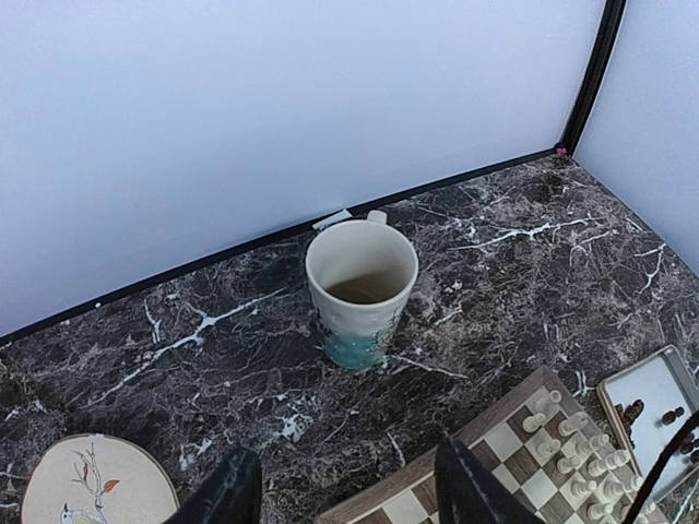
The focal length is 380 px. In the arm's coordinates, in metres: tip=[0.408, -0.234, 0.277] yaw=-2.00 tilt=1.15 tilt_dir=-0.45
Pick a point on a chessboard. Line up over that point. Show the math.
Chessboard: at (404, 499)
Going straight down, the gripper lands at: (339, 515)
Gap right in the picture ≈ 0.057 m
Gap up in the picture ≈ 0.013 m
Picture right, in the arm's axes = (cos(yaw), sin(yaw)) = (cos(-2.00), sin(-2.00)) = (-0.416, -0.909)
Picture up, in the arm's axes = (-sin(yaw), cos(yaw)) = (0.909, -0.416)
Move = gap right × picture right + gap up × picture up = 0.057 × (-0.416, -0.909) + 0.013 × (0.909, -0.416) = (-0.012, -0.057) m
Goal = tip + move = (0.408, -0.234) + (-0.012, -0.057) = (0.396, -0.291) m
Distance to move = √((-0.012)² + (-0.057)²) = 0.058 m
Lined up before the move (within 0.02 m)? 0.058 ≥ 0.02, so no
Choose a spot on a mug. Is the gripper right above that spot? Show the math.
Mug: at (360, 262)
Going straight down, the gripper lands at: (339, 515)
Gap right in the picture ≈ 0.021 m
Gap up in the picture ≈ 0.220 m
Picture right, in the arm's axes = (cos(yaw), sin(yaw)) = (cos(-2.00), sin(-2.00)) = (-0.416, -0.909)
Picture up, in the arm's axes = (-sin(yaw), cos(yaw)) = (0.909, -0.416)
Move = gap right × picture right + gap up × picture up = 0.021 × (-0.416, -0.909) + 0.220 × (0.909, -0.416) = (0.191, -0.111) m
Goal = tip + move = (0.408, -0.234) + (0.191, -0.111) = (0.599, -0.345) m
Distance to move = √(0.191² + (-0.111)²) = 0.221 m
Lined up (within 0.02 m)? 0.221 ≥ 0.02, so no
